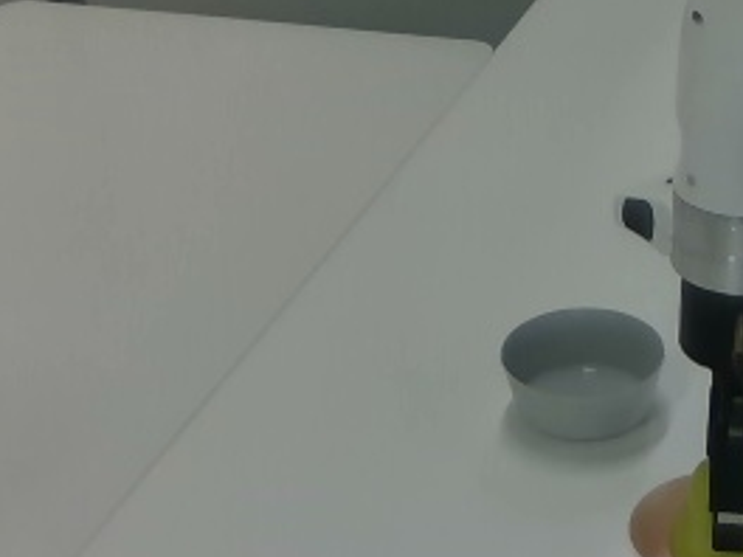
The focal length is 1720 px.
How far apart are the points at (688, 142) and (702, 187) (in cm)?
2.5
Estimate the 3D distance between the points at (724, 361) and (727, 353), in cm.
0.6
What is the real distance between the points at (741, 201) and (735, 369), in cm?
10.5
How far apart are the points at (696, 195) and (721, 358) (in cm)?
9.8
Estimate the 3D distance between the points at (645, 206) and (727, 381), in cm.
10.8
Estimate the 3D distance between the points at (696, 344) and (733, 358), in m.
0.023
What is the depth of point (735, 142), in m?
0.871
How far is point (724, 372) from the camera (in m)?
0.953
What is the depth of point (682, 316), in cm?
96.4
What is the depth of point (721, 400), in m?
0.961
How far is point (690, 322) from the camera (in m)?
0.954
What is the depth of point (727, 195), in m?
0.890
